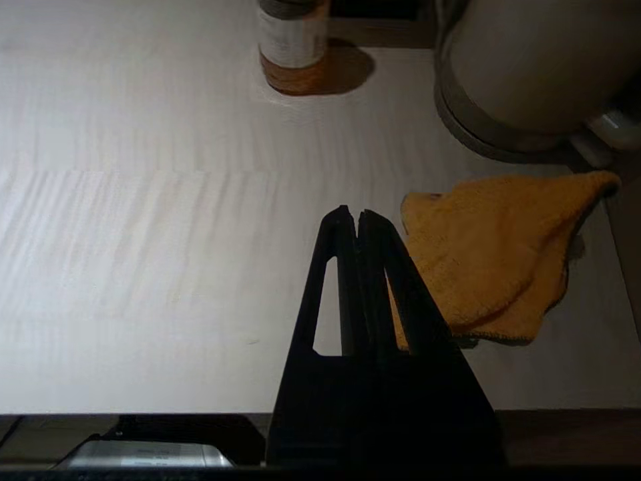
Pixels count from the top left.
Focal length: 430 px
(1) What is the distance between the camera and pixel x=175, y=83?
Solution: 42.1 cm
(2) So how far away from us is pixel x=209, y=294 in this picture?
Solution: 34.9 cm
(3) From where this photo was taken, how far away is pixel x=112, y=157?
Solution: 39.0 cm
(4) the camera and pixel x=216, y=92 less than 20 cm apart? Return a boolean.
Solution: false
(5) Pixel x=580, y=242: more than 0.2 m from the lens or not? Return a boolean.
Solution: true
